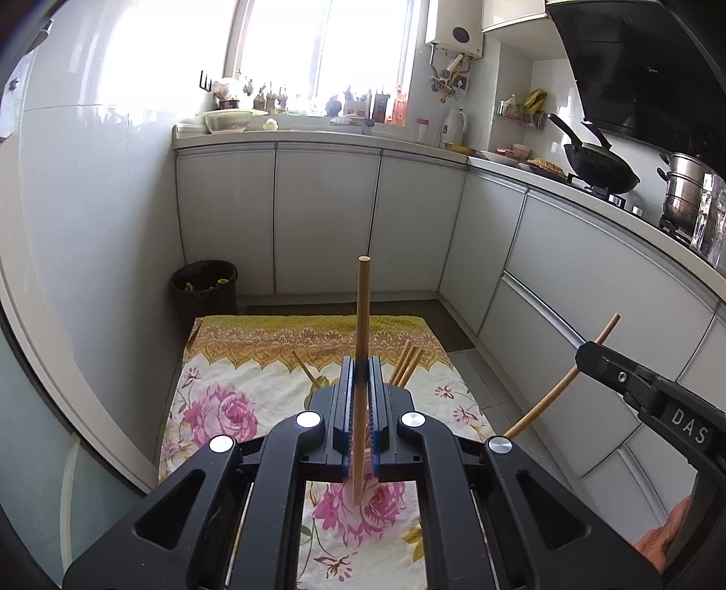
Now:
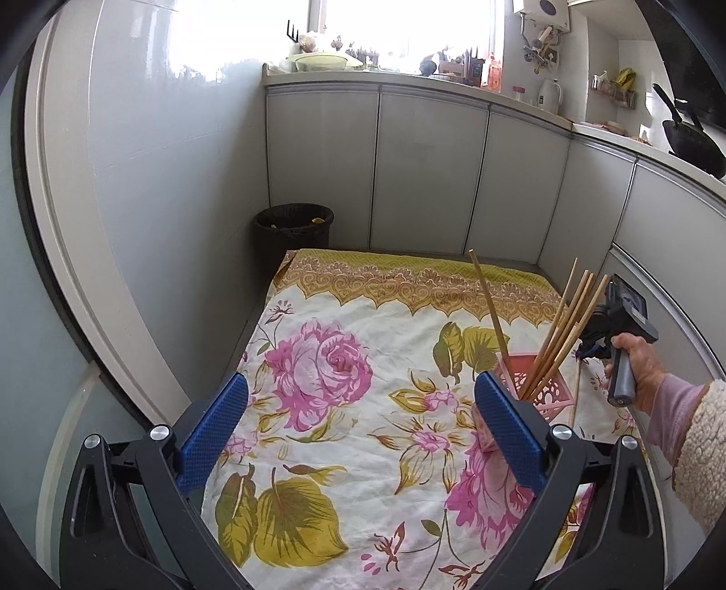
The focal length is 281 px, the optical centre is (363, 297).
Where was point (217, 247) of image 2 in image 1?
[141, 314]
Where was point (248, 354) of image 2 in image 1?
[172, 413]
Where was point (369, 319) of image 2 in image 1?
[256, 379]
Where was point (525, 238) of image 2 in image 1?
[423, 269]
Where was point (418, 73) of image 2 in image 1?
[323, 114]
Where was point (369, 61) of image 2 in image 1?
[277, 105]
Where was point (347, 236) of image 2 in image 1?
[255, 284]
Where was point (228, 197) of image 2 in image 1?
[146, 266]
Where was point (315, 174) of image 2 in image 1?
[221, 231]
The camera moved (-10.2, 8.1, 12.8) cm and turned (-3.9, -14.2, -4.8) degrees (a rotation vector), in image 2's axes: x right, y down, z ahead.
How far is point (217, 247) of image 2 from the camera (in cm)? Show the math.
Match in image 1: (141, 314)
Lens distortion: too large to triangulate
Depth by eye ≈ 63.4 cm
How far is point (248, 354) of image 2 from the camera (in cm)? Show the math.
Match in image 1: (172, 413)
Lens distortion: too large to triangulate
Depth by eye ≈ 36.7 cm
